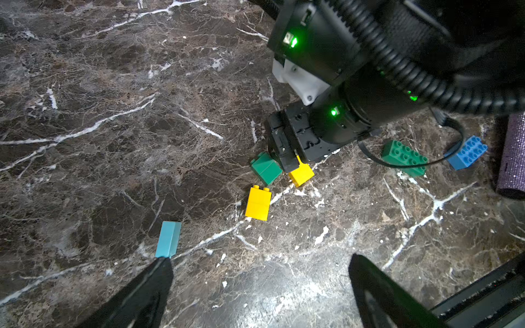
fingertips nearer the pale brick located at <169, 238> or the blue brick located at <467, 152>	pale brick
the dark green brick located at <403, 154> left/right of gripper	right
